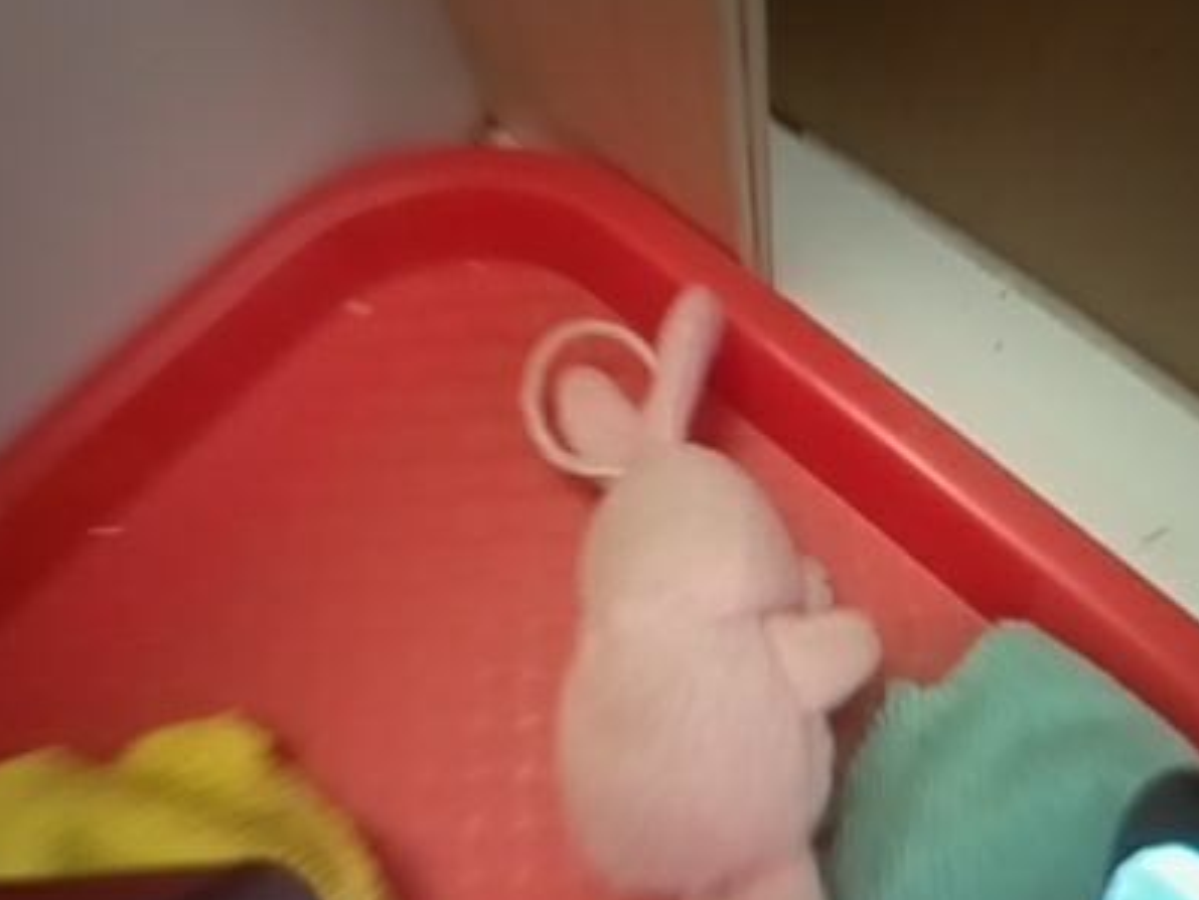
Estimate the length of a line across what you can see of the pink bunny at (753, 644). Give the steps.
Real size ≈ 4.5 cm
Edge pixels: (576, 647), (881, 642)
Apparent size = √((881 - 576)² + (647 - 642)²) = 305 px
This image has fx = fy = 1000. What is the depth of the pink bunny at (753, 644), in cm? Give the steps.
Distance = focal length · real size / apparent size = 1000 · 4.5 / 305 = 14.8 cm
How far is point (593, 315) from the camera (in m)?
0.192
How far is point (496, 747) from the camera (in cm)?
16.7
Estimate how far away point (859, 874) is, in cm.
14.5
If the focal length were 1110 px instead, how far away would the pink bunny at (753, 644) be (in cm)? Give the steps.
Distance = focal length · real size / apparent size = 1110 · 4.5 / 305 = 16.4 cm
